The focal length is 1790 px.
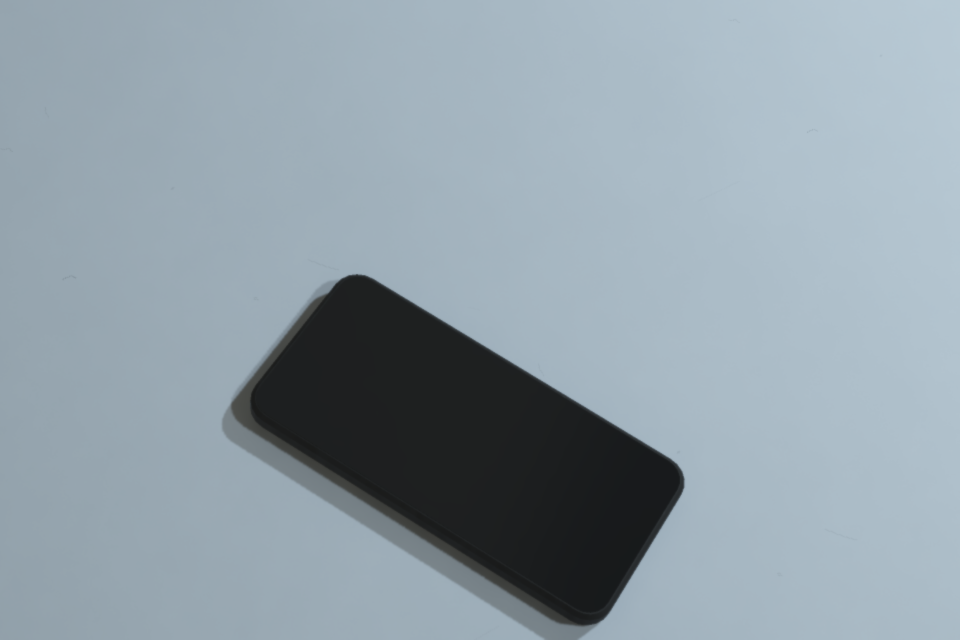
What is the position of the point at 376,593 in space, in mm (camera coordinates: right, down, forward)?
(-34, 89, 583)

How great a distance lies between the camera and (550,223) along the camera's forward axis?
66.2 cm

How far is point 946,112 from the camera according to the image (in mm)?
713

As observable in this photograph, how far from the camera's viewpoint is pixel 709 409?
0.633 meters

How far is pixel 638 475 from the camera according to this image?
0.608 meters

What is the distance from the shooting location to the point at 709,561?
0.605 m

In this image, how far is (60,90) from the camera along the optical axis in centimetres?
66.2

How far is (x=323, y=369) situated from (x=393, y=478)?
1.83 inches

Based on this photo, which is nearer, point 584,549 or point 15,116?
point 584,549

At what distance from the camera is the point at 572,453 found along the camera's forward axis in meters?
0.608

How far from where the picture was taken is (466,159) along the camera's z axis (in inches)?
26.42

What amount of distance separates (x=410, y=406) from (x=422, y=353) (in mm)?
21

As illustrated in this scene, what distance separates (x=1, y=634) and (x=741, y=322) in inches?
11.01

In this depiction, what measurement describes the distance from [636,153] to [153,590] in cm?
24.8

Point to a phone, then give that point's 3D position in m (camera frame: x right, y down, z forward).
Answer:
[469,447], at (-0.004, 0.043, 0.604)

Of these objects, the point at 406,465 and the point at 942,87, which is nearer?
the point at 406,465

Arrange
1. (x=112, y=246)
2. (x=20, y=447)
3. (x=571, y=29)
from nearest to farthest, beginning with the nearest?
(x=20, y=447), (x=112, y=246), (x=571, y=29)

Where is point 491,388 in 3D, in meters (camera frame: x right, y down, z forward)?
(0.004, 0.024, 0.616)
